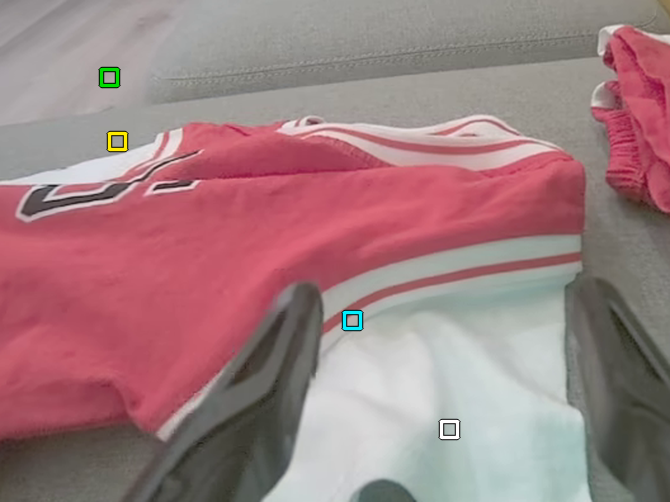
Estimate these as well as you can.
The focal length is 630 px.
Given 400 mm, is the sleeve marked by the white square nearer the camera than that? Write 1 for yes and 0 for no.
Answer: 1
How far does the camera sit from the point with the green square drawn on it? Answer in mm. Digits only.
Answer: 1685
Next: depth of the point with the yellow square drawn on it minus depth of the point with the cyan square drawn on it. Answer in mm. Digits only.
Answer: 185
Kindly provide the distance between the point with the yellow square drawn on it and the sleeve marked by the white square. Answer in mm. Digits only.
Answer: 304
